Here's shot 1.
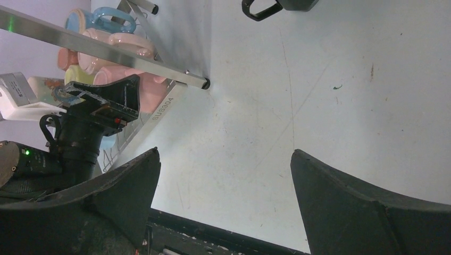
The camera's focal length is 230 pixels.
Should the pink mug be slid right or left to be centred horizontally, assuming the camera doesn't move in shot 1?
Right
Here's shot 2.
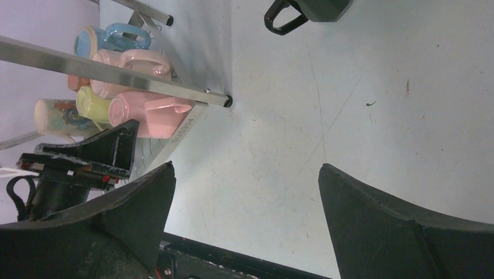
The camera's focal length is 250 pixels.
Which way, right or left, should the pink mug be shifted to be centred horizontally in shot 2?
Right
